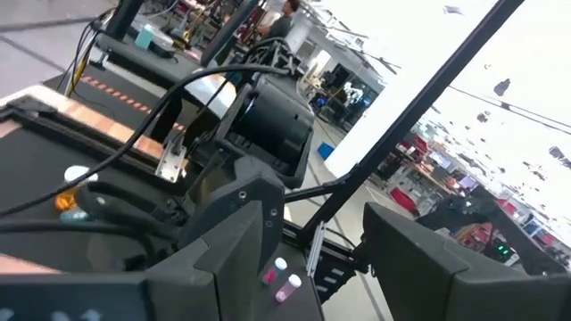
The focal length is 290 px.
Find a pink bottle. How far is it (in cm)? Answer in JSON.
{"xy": [292, 284], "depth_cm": 60.2}
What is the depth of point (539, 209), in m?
3.915
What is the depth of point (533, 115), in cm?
368.2
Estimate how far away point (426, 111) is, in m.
0.695
